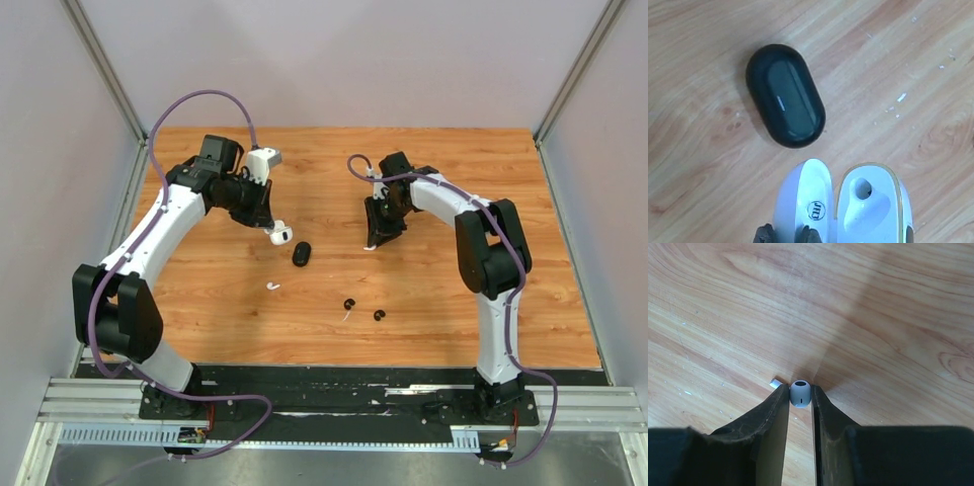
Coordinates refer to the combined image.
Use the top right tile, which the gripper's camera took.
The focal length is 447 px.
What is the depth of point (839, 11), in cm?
29.4
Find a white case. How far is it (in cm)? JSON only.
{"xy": [872, 234], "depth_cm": 14.8}
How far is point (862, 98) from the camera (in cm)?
31.2
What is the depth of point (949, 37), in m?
0.321
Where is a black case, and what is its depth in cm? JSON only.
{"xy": [786, 95], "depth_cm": 27.2}
